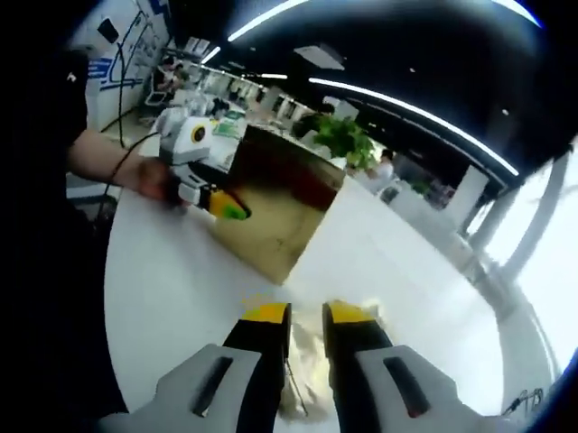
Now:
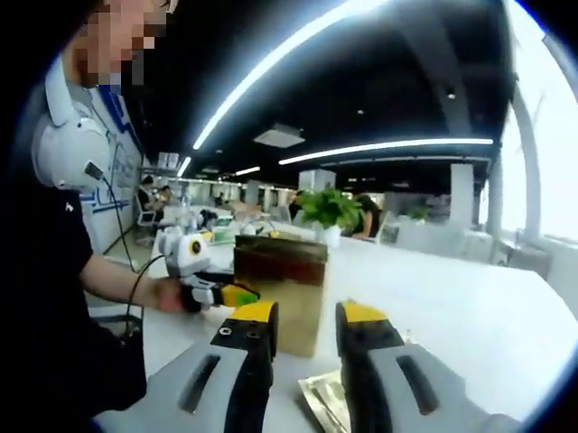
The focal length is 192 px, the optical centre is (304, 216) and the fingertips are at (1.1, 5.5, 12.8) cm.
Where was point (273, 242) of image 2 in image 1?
[290, 146]
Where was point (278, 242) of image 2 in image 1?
[297, 147]
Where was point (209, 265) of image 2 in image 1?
[207, 156]
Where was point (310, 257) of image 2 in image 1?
[325, 178]
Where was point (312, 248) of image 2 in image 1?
[330, 169]
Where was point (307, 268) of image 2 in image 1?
[317, 189]
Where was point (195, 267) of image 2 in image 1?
[191, 155]
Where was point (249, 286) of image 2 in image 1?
[242, 199]
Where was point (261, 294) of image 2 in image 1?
[253, 211]
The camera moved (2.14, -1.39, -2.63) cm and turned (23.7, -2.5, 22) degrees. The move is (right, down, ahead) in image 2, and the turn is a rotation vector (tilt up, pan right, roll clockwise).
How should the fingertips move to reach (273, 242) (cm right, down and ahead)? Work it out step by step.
Same point in image 1: (290, 146)
Lens distortion: small
Corrected for the turn = (290, 146) rotated by (-23.7, 2.5, -22) degrees = (290, 235)
Disparity in x = 290 - 273 = 17 px
Pixels from centre = 290 - 304 = -14 px
Depth = (focal length * move right - pixels from centre * move ahead) / disparity = (192 * 2.14 - (-14) * (-2.63)) / 17 = (410.88 - 36.82) / 17 = 374.06 / 17 = 22.0 cm
Right of the camera = (x - centre x) * depth / focal length = (273 - 304) * 22.0 / 192 = -3.6 cm
Down from the camera = (y - centre y) * depth / focal length = (242 - 216) * 22.0 / 192 = 3.0 cm
Offset = (right, down, depth) - fingertips = (-3.6, 3.0, 22.0) - (1.1, 5.5, 12.8) = (-4.7, -2.5, 9.2) cm
Is that point where the fingertips would close? no
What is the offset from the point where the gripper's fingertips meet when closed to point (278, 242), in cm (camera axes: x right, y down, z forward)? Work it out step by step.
Same point in image 1: (297, 147)
Lens distortion: small
Corrected for the turn = (297, 147) rotated by (-23.7, 2.5, -22) degrees = (296, 233)
Disparity in x = 296 - 278 = 18 px
Pixels from centre = 296 - 304 = -8 px
Depth = (focal length * move right - pixels from centre * move ahead) / disparity = (192 * 2.14 - (-8) * (-2.63)) / 18 = (410.88 - 21.04) / 18 = 389.84 / 18 = 21.7 cm
Right of the camera = (x - centre x) * depth / focal length = (278 - 304) * 21.7 / 192 = -2.9 cm
Down from the camera = (y - centre y) * depth / focal length = (242 - 216) * 21.7 / 192 = 2.9 cm
Offset = (right, down, depth) - fingertips = (-2.9, 2.9, 21.7) - (1.1, 5.5, 12.8) = (-4.0, -2.6, 8.9) cm
Is that point where the fingertips would close? no
